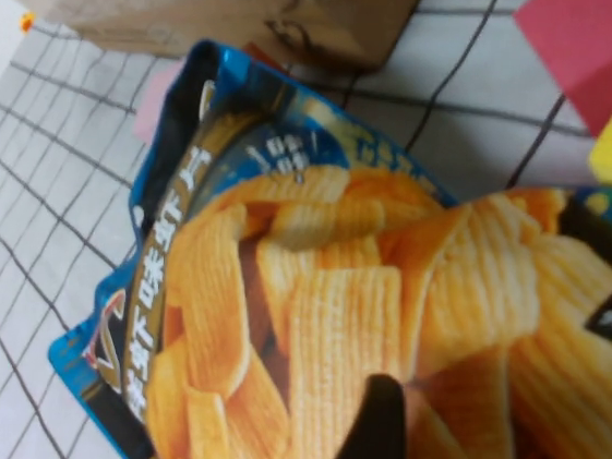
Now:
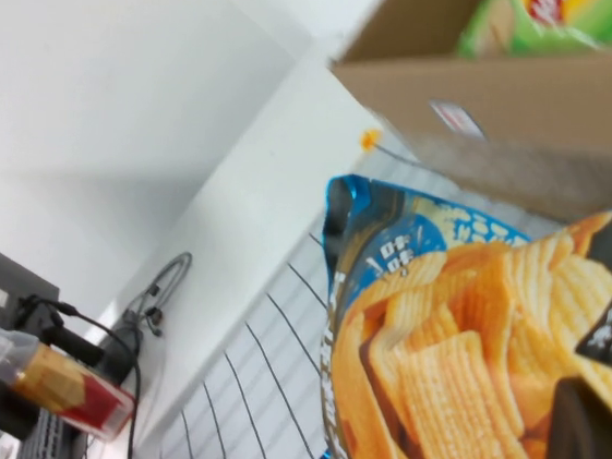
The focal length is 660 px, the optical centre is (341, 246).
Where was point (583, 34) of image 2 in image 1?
out of view
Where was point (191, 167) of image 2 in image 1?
out of view
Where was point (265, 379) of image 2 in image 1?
out of view
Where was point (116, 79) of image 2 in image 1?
out of view
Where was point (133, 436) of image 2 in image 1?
out of view
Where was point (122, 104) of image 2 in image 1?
out of view
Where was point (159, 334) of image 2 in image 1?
out of view
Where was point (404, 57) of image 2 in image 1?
out of view
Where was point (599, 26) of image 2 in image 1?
out of view
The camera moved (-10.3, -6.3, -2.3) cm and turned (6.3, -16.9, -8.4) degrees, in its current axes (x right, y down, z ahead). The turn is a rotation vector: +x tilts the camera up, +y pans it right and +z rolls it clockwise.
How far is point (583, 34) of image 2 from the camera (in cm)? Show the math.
Match in image 1: out of view, so can't triangulate
Depth by eye: about 37.7 cm
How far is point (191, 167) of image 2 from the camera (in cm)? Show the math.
Match in image 1: out of view, so can't triangulate
Depth by eye: about 145.7 cm
